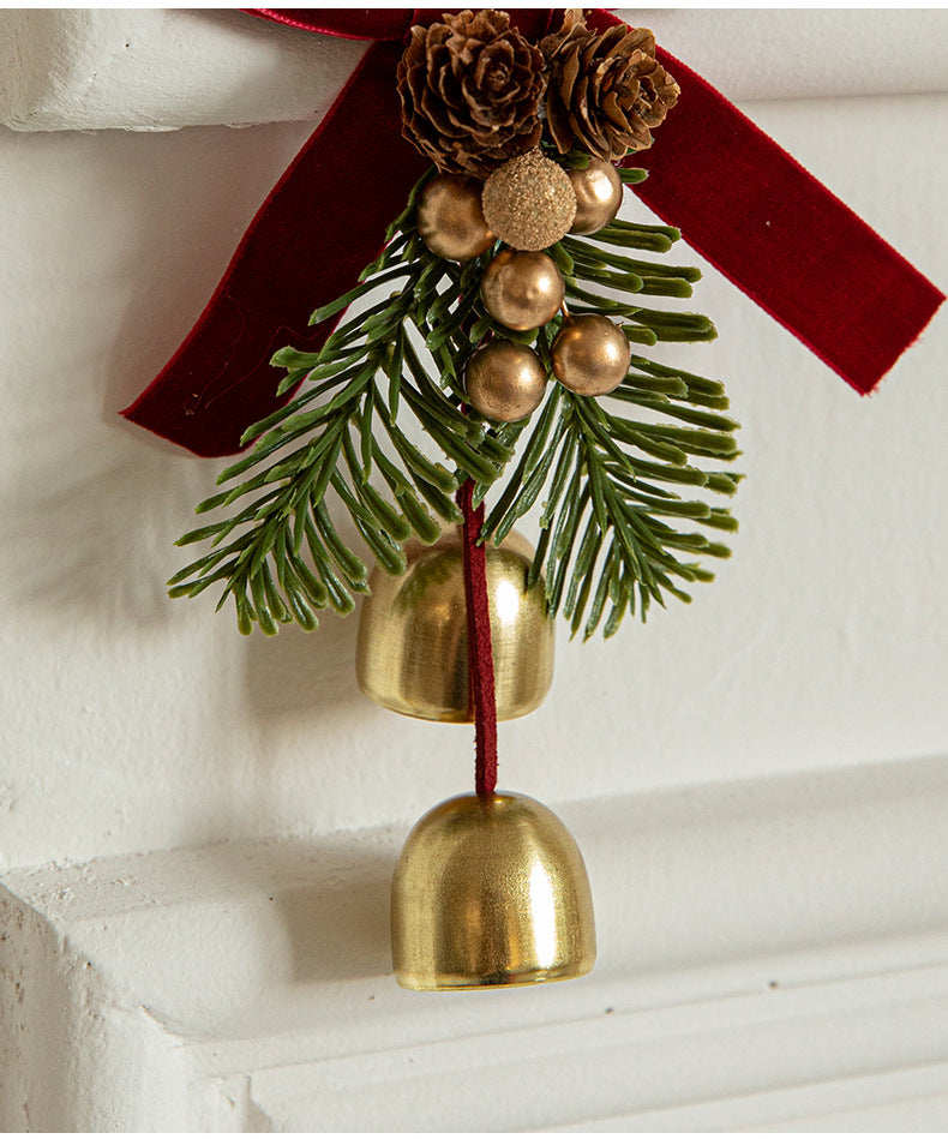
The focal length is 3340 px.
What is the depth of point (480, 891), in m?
0.657
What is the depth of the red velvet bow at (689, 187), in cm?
64.9
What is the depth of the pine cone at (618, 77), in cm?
61.6
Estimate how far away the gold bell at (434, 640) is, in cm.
66.4
